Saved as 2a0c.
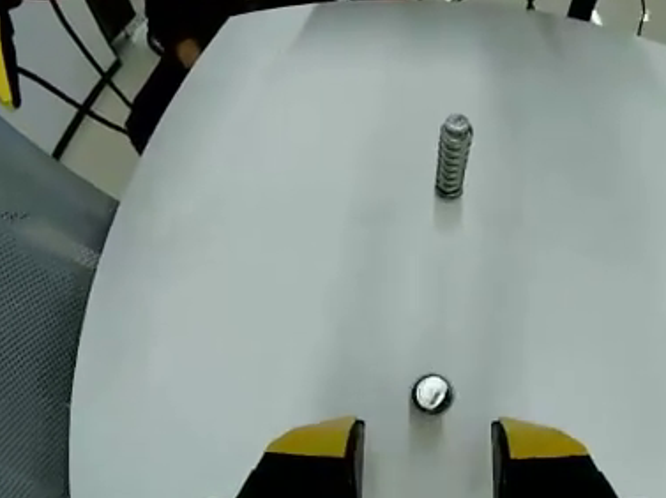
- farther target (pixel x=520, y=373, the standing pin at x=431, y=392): pixel x=520, y=373
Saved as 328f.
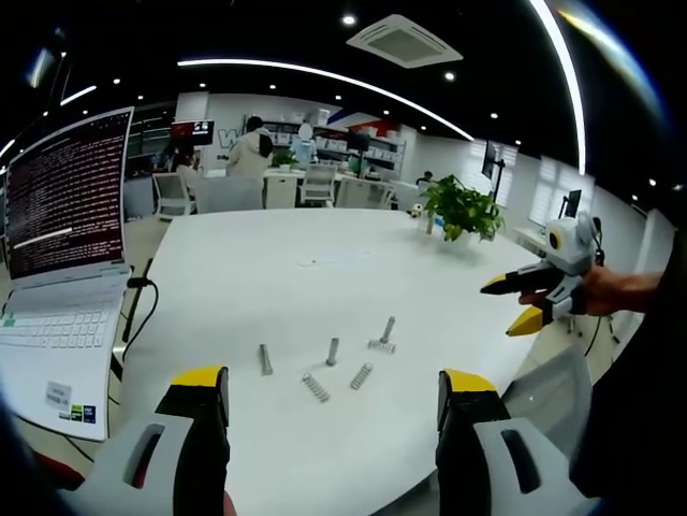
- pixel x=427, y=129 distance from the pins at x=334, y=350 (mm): 7952
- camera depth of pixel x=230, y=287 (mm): 492
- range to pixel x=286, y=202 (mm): 2946
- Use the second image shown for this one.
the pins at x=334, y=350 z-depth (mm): 334
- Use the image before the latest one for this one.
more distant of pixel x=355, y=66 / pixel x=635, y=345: pixel x=355, y=66
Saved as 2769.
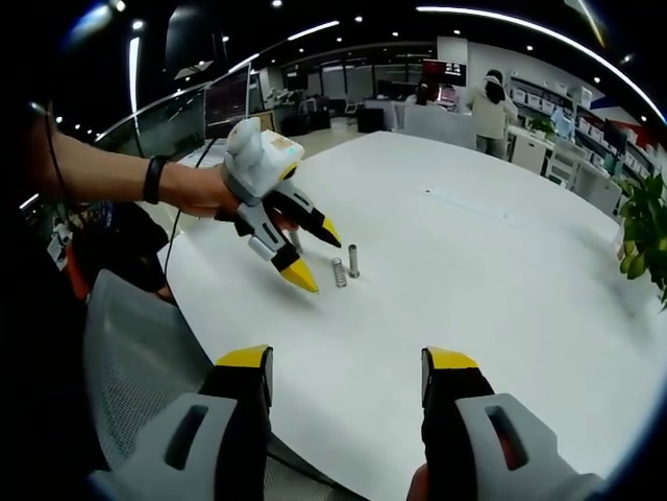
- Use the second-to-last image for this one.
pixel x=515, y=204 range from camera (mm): 3970
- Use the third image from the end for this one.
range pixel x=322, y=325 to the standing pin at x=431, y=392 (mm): 86
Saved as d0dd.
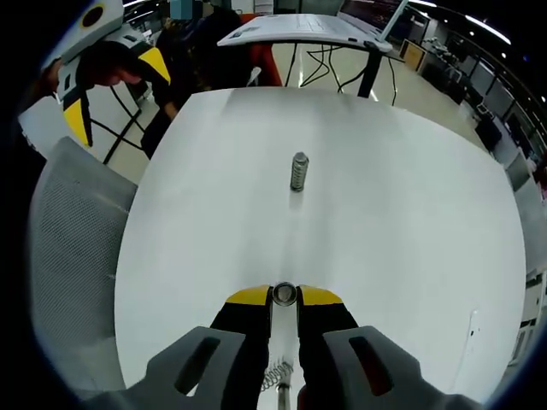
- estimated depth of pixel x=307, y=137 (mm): 252
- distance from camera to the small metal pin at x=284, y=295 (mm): 115
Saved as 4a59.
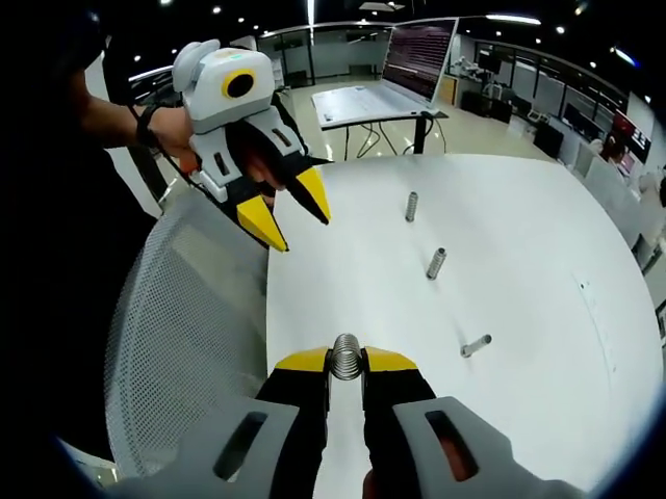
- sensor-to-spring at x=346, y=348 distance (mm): 117
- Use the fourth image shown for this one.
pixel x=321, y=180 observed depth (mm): 221
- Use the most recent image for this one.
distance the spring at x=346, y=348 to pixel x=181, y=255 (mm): 231
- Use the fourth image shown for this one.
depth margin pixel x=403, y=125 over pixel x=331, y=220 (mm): 82
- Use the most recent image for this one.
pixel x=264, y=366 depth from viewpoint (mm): 274
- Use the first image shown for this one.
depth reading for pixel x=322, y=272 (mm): 203
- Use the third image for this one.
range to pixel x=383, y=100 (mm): 3803
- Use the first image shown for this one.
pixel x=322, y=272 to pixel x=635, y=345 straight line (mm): 179
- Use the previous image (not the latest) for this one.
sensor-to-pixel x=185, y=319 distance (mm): 152
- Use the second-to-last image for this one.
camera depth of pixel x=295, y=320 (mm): 157
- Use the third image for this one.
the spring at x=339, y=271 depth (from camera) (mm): 348
